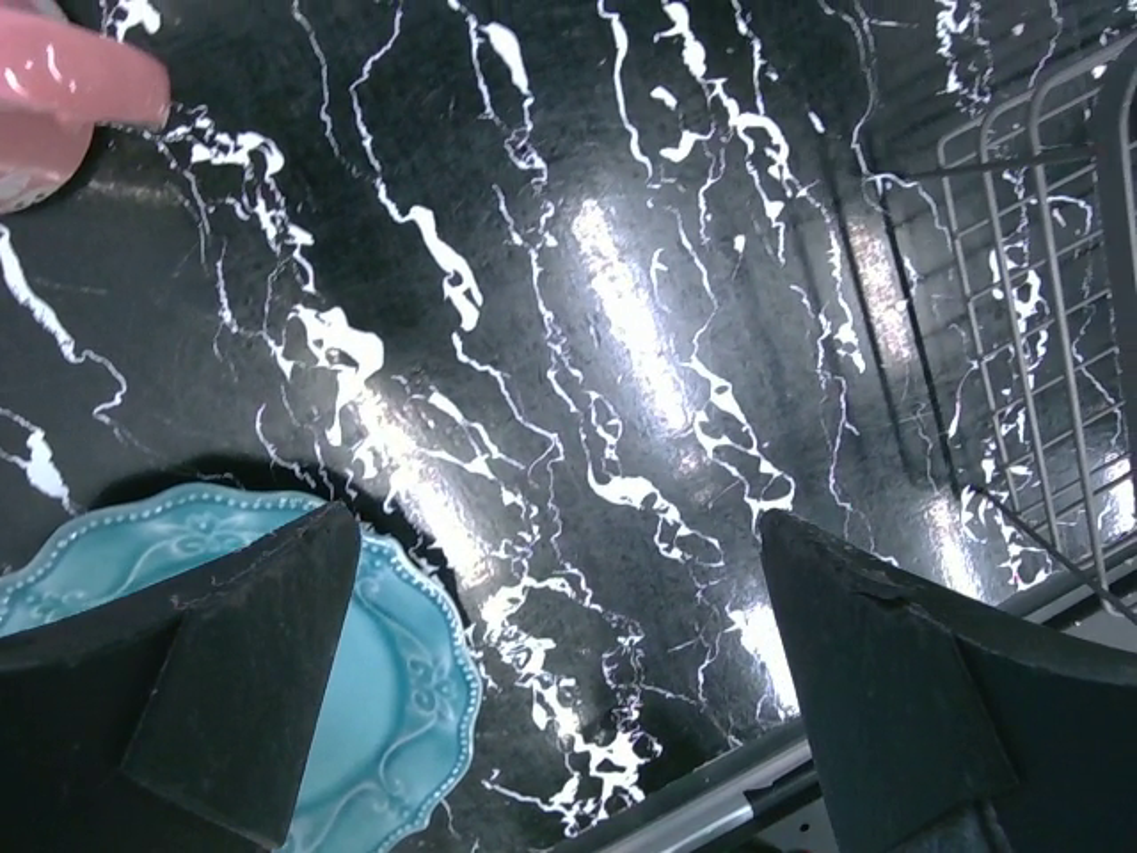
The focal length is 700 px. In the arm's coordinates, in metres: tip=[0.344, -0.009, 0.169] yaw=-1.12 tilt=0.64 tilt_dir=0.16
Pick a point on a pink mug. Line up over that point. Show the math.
Pink mug: pixel (68, 80)
Where the gripper would land: (488, 387)
Gap right in the image: about -0.101 m
Gap up in the image: about 0.091 m
Image right, in the arm's axes = (cos(yaw), sin(yaw)) = (cos(-1.12), sin(-1.12)) = (0.436, -0.900)
Image up, in the arm's axes = (-sin(yaw), cos(yaw)) = (0.900, 0.436)
Move = gap right * image right + gap up * image up = -0.101 * (0.436, -0.900) + 0.091 * (0.900, 0.436) = (0.038, 0.131) m
Target = tip + move = (0.344, -0.009) + (0.038, 0.131) = (0.382, 0.122) m
Distance to move = sqrt(0.038^2 + 0.131^2) = 0.136 m
Lined up to begin with (within 0.02 m)? 0.136 >= 0.02, so no
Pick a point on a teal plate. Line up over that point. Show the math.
Teal plate: pixel (393, 747)
Where the gripper would land: (488, 387)
Gap right in the image: about -0.049 m
Gap up in the image: about -0.170 m
Image right, in the arm's axes = (cos(yaw), sin(yaw)) = (cos(-1.12), sin(-1.12)) = (0.436, -0.900)
Image up, in the arm's axes = (-sin(yaw), cos(yaw)) = (0.900, 0.436)
Move = gap right * image right + gap up * image up = -0.049 * (0.436, -0.900) + (-0.170) * (0.900, 0.436) = (-0.174, -0.030) m
Target = tip + move = (0.344, -0.009) + (-0.174, -0.030) = (0.170, -0.039) m
Distance to move = sqrt((-0.174)^2 + (-0.030)^2) = 0.177 m
Lined up to begin with (within 0.02 m)? 0.177 >= 0.02, so no
